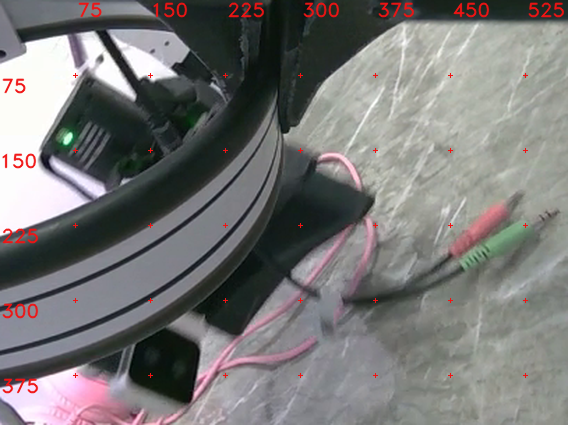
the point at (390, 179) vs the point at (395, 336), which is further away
The point at (390, 179).

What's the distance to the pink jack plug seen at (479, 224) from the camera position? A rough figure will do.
Approximately 28 cm.

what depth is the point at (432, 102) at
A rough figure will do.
Approximately 39 cm.

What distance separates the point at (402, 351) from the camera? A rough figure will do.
Approximately 28 cm.

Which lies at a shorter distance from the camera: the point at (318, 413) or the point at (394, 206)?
The point at (318, 413).

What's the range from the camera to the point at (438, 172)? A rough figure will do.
Approximately 34 cm.

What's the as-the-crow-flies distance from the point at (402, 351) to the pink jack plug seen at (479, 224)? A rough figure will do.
Approximately 7 cm.

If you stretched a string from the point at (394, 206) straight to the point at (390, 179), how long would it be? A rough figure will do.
Approximately 3 cm.

